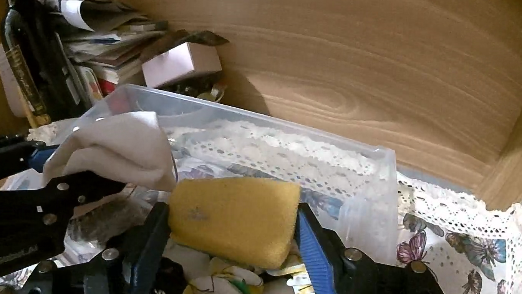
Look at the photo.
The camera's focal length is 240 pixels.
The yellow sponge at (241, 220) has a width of 4 centimetres.
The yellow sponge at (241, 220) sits 11 centimetres from the camera.
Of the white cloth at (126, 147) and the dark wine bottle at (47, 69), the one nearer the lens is the white cloth.
